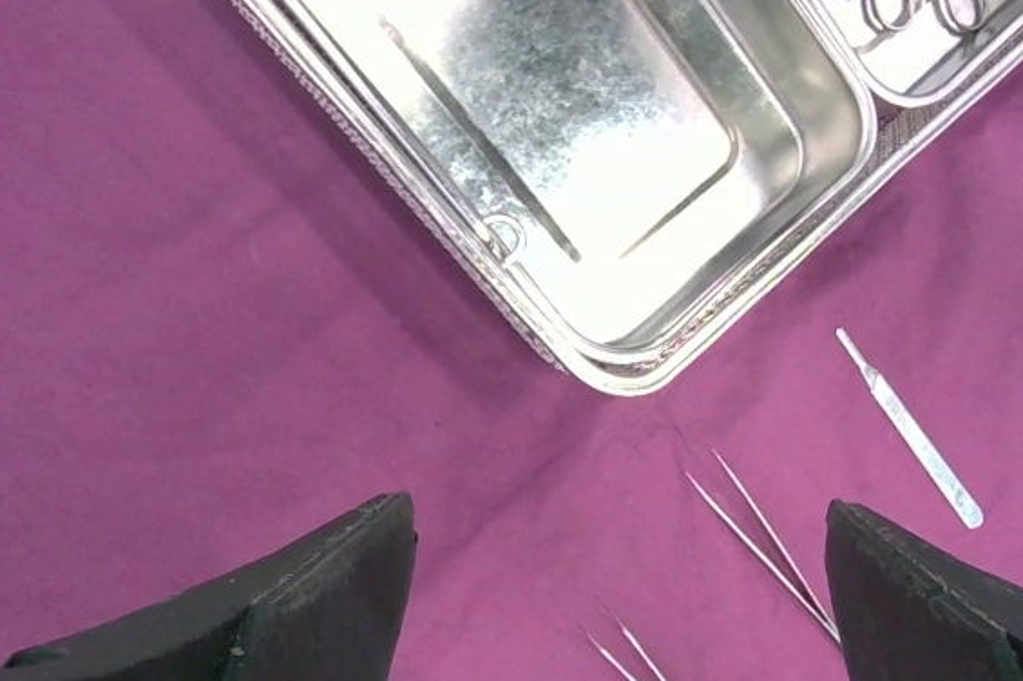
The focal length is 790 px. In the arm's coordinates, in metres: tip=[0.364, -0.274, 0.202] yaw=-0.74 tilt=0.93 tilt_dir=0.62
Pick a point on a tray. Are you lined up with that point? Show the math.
Tray: at (627, 131)
Spot straight below the gripper: (505, 473)
Gap right in the image ≈ 0.050 m
Gap up in the image ≈ 0.144 m
Image right, in the arm's axes = (cos(yaw), sin(yaw)) = (cos(-0.74), sin(-0.74)) = (0.738, -0.674)
Image up, in the arm's axes = (-sin(yaw), cos(yaw)) = (0.674, 0.738)
Move = gap right × image right + gap up × image up = 0.050 × (0.738, -0.674) + 0.144 × (0.674, 0.738) = (0.134, 0.073) m
New position = tip + move = (0.364, -0.274) + (0.134, 0.073) = (0.498, -0.201) m
Length of the move = √(0.134² + 0.073²) = 0.153 m
Lined up (within 0.02 m)? 0.153 ≥ 0.02, so no
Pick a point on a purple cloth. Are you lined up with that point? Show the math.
Purple cloth: at (191, 354)
Spot straight below the gripper: (505, 473)
Gap right in the image ≈ -0.118 m
Gap up in the image ≈ 0.045 m
Image right, in the arm's axes = (cos(yaw), sin(yaw)) = (cos(-0.74), sin(-0.74)) = (0.738, -0.674)
Image up, in the arm's axes = (-sin(yaw), cos(yaw)) = (0.674, 0.738)
Move = gap right × image right + gap up × image up = -0.118 × (0.738, -0.674) + 0.045 × (0.674, 0.738) = (-0.057, 0.113) m
New position = tip + move = (0.364, -0.274) + (-0.057, 0.113) = (0.307, -0.161) m
Length of the move = √((-0.057)² + 0.113²) = 0.127 m
Lined up (within 0.02 m)? 0.127 ≥ 0.02, so no
